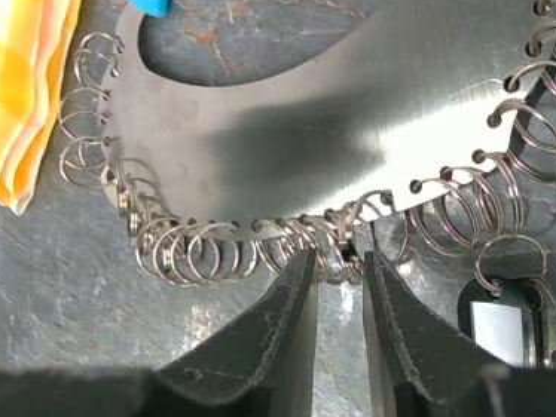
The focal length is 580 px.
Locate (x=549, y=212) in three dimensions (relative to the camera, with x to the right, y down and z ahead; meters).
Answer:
(0.067, 0.001, 0.137)

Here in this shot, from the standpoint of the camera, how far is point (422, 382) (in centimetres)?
7.1

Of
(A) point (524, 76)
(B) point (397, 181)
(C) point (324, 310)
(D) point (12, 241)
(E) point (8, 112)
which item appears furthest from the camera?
(D) point (12, 241)

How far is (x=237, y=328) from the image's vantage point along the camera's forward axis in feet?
0.321

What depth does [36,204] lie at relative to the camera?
279 mm

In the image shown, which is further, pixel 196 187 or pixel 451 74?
pixel 196 187

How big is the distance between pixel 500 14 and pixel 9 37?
215mm

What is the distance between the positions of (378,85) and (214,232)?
7.8 centimetres

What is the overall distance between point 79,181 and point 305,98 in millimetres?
123

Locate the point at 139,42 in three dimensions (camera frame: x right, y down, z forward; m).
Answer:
(-0.051, -0.062, 0.221)

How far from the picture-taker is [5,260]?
11.90 inches

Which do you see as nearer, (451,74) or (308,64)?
(451,74)

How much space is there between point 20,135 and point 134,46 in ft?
0.251

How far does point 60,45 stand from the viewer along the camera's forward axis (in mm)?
243

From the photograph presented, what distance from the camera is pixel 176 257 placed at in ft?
0.723

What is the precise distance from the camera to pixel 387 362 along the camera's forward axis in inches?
3.20

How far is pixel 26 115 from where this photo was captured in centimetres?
26.2

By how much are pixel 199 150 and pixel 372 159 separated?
67 millimetres

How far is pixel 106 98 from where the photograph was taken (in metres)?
0.237

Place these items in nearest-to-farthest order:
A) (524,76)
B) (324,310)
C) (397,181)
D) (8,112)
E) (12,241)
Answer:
(524,76) < (397,181) < (324,310) < (8,112) < (12,241)

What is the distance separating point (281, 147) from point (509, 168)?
0.237 feet

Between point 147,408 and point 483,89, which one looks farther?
point 483,89

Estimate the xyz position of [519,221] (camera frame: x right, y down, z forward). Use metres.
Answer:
(0.061, 0.003, 0.142)
